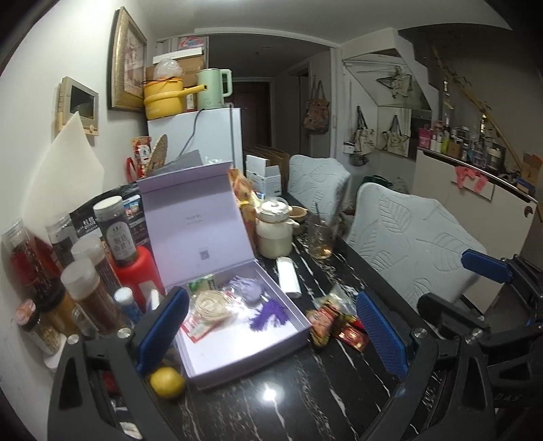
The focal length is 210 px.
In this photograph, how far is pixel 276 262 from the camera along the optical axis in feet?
1.87

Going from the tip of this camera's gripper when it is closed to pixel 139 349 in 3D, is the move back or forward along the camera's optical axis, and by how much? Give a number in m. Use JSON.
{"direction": "back", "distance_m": 0.072}

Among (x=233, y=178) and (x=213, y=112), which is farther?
(x=213, y=112)

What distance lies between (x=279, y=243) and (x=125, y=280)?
1.239ft

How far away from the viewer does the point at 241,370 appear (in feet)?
0.92

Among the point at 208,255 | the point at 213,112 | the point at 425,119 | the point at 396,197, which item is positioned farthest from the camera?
the point at 425,119

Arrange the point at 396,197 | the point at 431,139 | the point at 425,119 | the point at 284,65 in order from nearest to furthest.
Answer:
the point at 396,197
the point at 431,139
the point at 425,119
the point at 284,65

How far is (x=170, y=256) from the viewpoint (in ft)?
1.36

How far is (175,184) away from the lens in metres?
0.45

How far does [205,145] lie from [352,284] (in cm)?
97.0

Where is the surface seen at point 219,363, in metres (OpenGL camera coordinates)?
(-0.090, -0.238, -0.306)

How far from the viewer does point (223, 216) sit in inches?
18.78

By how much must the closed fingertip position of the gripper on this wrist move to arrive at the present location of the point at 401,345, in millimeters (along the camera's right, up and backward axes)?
(53, -12, 69)

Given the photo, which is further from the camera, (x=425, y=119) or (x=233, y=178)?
(x=425, y=119)

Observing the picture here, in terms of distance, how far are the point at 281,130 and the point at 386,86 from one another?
6.779 feet

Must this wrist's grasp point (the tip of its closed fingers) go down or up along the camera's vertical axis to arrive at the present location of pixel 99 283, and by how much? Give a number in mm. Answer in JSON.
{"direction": "down", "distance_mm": 40}

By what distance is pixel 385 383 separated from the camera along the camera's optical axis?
0.25 meters

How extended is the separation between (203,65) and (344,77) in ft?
4.80

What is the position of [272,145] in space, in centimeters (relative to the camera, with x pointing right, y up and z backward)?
(3.6, 163.9, -387.5)

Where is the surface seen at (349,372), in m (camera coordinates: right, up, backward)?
(0.138, -0.251, -0.281)

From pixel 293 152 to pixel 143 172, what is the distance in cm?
293.8

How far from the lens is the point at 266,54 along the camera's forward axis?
1.91 meters

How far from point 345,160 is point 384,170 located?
559 mm

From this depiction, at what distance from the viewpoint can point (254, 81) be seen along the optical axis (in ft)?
10.41

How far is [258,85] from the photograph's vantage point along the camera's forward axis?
3.27 metres

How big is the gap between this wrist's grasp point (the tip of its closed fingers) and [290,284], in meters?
0.35

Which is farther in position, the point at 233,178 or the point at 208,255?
the point at 233,178
